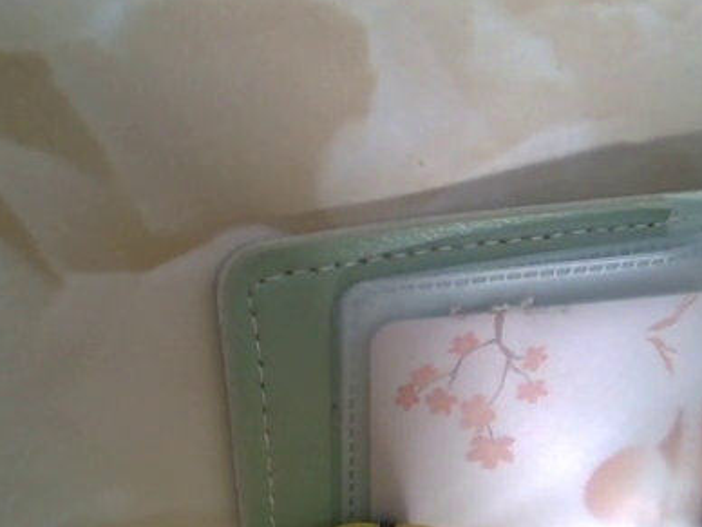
the credit card located at (572, 406) range from camera (inches) ... 4
point (308, 96) depth from viewpoint (inches) ... 3
line length point (266, 57) to the credit card located at (572, 406) (inches) ... 2
point (266, 57) depth (inches) ... 3
nearest to cam (point (536, 194)|point (40, 143)) ... point (40, 143)
point (118, 497) observed depth (inches) ... 3
point (64, 299)-point (646, 477) closer to camera ... point (64, 299)
point (536, 194) to point (40, 143) dist (inches) ... 2
